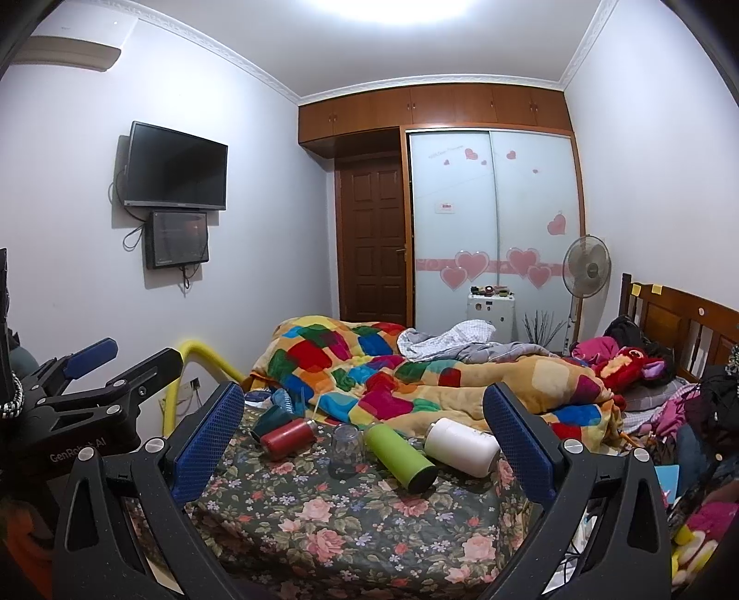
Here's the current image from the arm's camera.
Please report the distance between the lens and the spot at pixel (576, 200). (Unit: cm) The camera is 177.6 cm from the spot at pixel (576, 200).
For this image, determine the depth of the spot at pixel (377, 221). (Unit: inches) I'd say 120.1 in.
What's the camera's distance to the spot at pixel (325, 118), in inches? It's about 91.6 in away.
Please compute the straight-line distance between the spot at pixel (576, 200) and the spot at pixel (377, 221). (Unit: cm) Just about 207.2 cm.
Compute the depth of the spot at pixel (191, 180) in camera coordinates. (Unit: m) That's 1.290 m.
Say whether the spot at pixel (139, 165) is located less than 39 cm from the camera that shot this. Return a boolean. False
